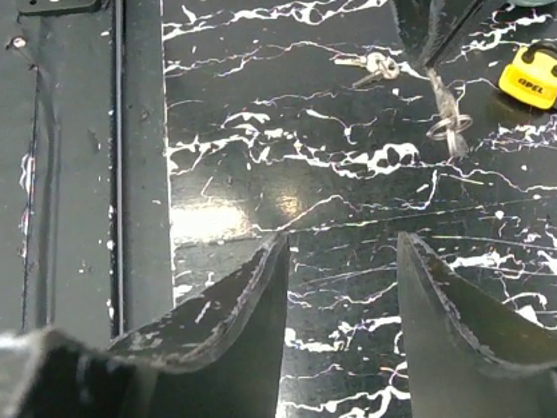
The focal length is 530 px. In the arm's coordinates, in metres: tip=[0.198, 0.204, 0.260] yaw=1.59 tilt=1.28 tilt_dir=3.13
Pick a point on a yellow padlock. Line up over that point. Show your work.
Yellow padlock: pixel (536, 75)
Going straight down, the gripper lands at: (320, 339)
Gap right in the image ≈ 0.172 m
Gap up in the image ≈ 0.201 m
Image right, in the arm's axes = (cos(yaw), sin(yaw)) = (cos(1.59), sin(1.59)) = (-0.019, 1.000)
Image up, in the arm's axes = (-sin(yaw), cos(yaw)) = (-1.000, -0.019)
Move = gap right × image right + gap up × image up = 0.172 × (-0.019, 1.000) + 0.201 × (-1.000, -0.019) = (-0.204, 0.168) m
New position = tip + move = (0.198, 0.204) + (-0.204, 0.168) = (-0.006, 0.372) m
Distance to move = √((-0.204)² + 0.168²) = 0.264 m
Lined up already (within 0.02 m)? 0.264 ≥ 0.02, so no
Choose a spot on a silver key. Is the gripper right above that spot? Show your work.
Silver key: pixel (381, 67)
Going straight down, the gripper lands at: (320, 339)
Gap right in the image ≈ 0.050 m
Gap up in the image ≈ 0.229 m
Image right, in the arm's axes = (cos(yaw), sin(yaw)) = (cos(1.59), sin(1.59)) = (-0.019, 1.000)
Image up, in the arm's axes = (-sin(yaw), cos(yaw)) = (-1.000, -0.019)
Move = gap right × image right + gap up × image up = 0.050 × (-0.019, 1.000) + 0.229 × (-1.000, -0.019) = (-0.230, 0.046) m
New position = tip + move = (0.198, 0.204) + (-0.230, 0.046) = (-0.032, 0.250) m
Distance to move = √((-0.230)² + 0.046²) = 0.235 m
Lined up (within 0.02 m)? 0.235 ≥ 0.02, so no
